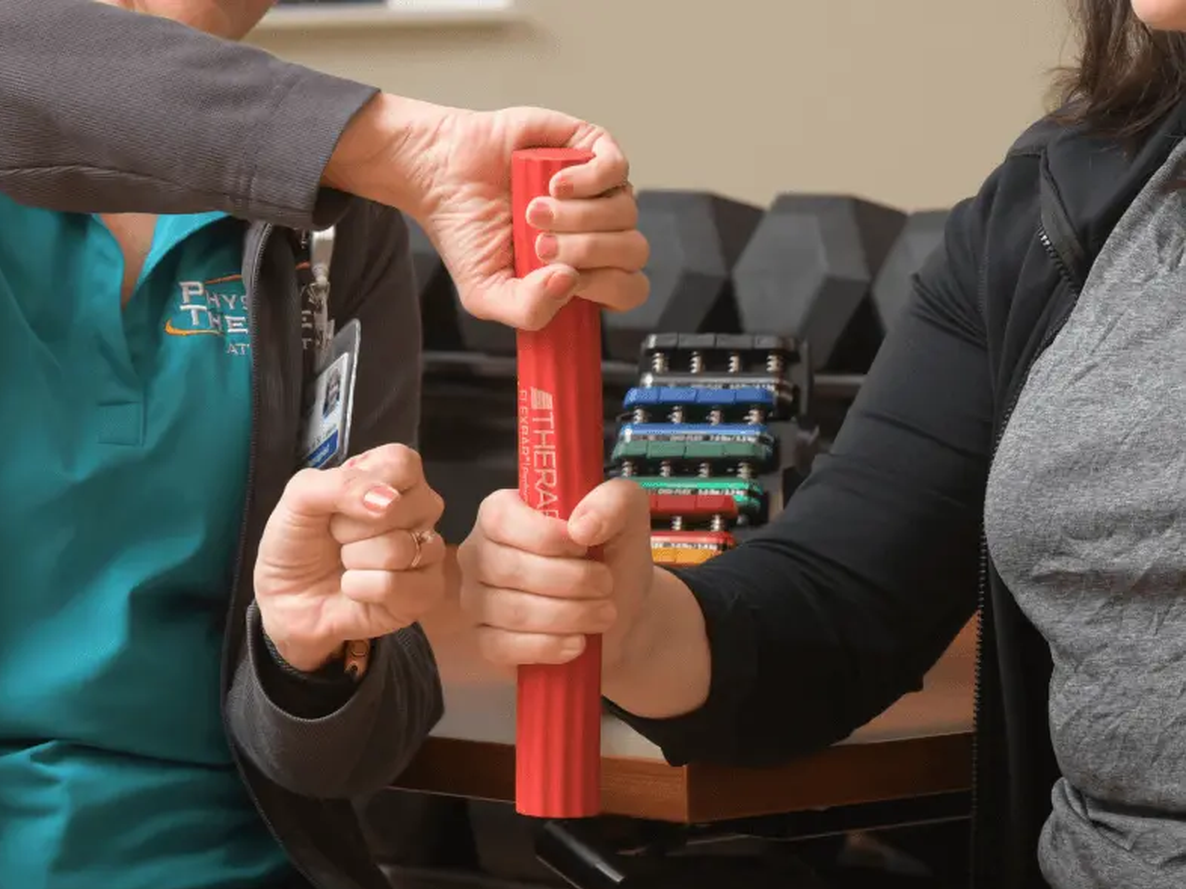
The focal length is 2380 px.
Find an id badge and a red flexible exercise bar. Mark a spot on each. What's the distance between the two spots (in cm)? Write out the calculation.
Id badge: pixel (331, 400), depth ≈ 122.9 cm
Red flexible exercise bar: pixel (557, 494), depth ≈ 106.5 cm
Offset in the image plane ≈ 12.3 cm
Depth offset = 122.9 - 106.5 = 16.4 cm
Distance = sqrt(offset in the image plane^2 + depth offset^2) = sqrt(12.3^2 + 16.4^2) = 20.5 cm
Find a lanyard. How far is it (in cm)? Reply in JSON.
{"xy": [317, 295], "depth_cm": 126.6}
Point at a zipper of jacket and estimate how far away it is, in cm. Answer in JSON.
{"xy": [983, 539], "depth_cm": 131.3}
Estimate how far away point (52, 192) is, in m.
1.10
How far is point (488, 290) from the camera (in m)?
1.04
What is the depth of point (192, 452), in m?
1.24
